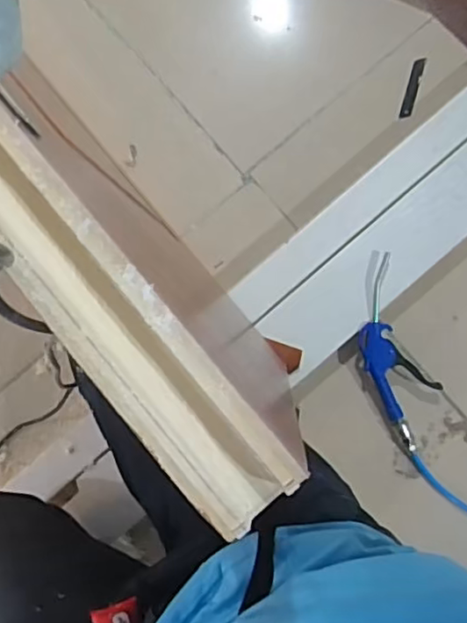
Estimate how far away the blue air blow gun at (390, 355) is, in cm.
85.7
